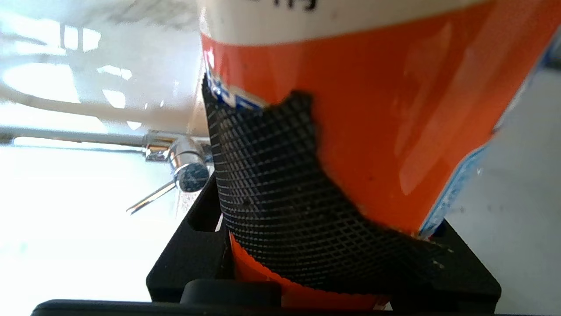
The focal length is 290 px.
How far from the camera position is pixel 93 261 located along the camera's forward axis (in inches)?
19.62

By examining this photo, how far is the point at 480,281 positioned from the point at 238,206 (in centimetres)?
6.7

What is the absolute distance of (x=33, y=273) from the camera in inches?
18.11

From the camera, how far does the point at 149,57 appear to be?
1.257 ft

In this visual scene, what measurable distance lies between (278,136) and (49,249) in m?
0.563

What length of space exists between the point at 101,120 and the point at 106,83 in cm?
5.3

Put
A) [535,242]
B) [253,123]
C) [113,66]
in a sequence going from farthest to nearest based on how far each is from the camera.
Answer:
[113,66] > [535,242] > [253,123]

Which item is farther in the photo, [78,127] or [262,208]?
[78,127]

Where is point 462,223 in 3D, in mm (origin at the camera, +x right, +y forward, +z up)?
(218, 344, -75)

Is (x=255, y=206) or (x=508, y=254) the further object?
(x=508, y=254)

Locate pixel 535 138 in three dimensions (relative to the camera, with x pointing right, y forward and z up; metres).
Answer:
(0.258, 0.290, 0.023)

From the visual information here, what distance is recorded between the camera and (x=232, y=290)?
66 mm

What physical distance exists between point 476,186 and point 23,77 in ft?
1.817

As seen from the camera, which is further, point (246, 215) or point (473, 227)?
point (473, 227)

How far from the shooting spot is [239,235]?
76 millimetres

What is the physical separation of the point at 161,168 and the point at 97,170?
0.295 ft

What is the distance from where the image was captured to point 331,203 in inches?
2.40

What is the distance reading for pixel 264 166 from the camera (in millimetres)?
60

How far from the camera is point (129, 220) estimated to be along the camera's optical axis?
19.32 inches

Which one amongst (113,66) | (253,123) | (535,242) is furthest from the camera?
(113,66)

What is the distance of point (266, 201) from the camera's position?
0.212ft

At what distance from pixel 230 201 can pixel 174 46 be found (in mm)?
382

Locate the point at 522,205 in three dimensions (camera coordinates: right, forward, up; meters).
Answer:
(0.249, 0.295, -0.046)
